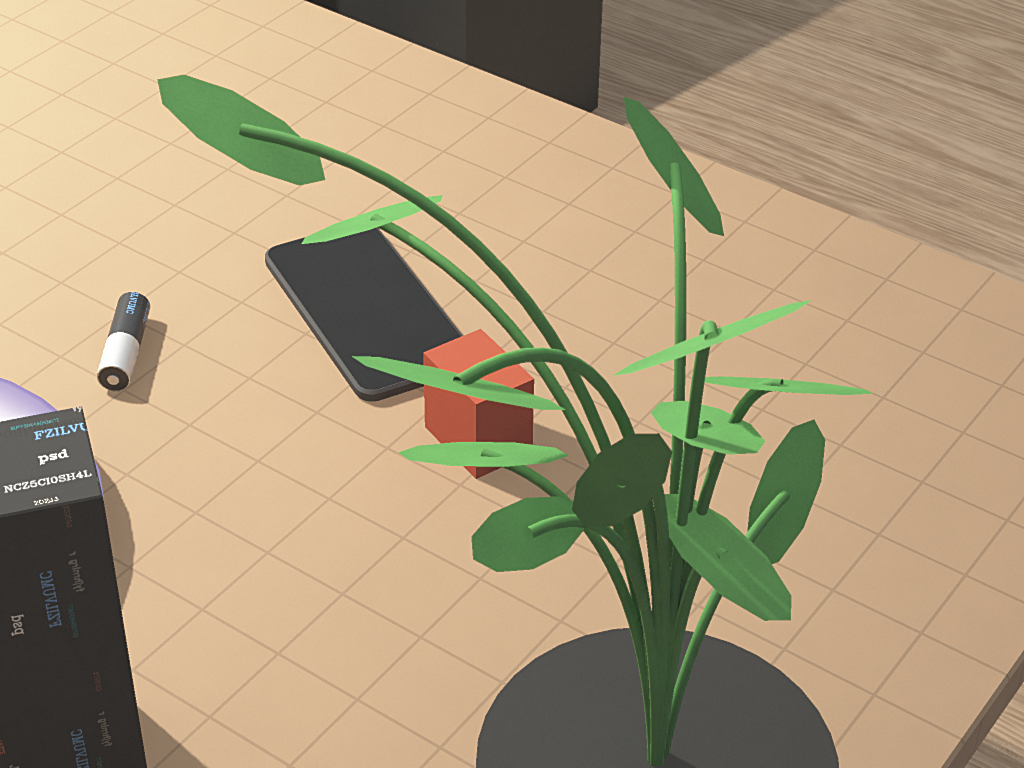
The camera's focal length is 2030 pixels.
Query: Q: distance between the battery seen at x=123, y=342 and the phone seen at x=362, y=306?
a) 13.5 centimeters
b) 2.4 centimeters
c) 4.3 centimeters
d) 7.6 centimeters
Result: a
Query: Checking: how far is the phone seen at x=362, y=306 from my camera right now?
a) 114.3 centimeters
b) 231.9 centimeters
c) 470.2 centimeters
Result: a
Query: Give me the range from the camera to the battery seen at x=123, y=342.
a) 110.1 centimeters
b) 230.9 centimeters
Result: a
